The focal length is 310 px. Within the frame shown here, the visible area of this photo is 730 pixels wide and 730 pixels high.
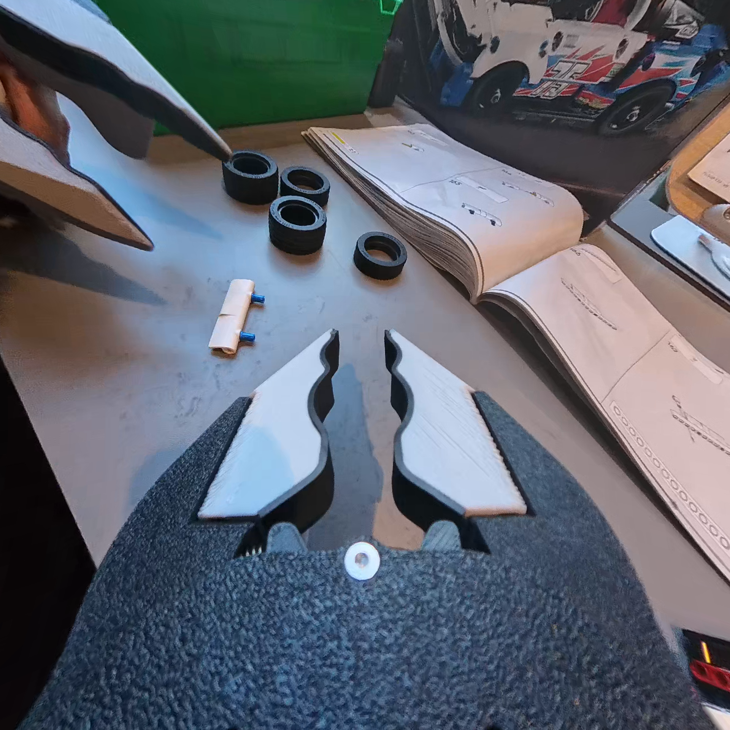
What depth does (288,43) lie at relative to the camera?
0.921 feet

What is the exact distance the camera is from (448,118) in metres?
0.416

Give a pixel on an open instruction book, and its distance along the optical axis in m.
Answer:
[454,197], 0.280 m

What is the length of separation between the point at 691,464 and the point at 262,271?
342 mm

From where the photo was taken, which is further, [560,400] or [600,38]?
[600,38]

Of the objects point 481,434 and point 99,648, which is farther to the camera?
point 481,434

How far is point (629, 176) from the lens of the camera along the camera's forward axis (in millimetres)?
309

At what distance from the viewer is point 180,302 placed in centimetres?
19.4

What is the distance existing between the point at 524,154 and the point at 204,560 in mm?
480

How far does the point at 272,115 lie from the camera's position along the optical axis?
12.78 inches

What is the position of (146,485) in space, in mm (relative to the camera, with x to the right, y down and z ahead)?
(-100, 56, 141)

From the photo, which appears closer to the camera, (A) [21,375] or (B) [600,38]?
(A) [21,375]

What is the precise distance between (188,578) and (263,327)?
0.534 feet

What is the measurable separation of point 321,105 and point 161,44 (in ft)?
0.556

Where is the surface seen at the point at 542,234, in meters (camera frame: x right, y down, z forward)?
(0.167, -0.122, 0.288)

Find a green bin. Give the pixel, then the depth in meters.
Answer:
(245,59), 0.269 meters

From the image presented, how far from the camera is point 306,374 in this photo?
104mm

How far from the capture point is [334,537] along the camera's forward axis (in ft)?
0.486

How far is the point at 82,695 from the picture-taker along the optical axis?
41 mm
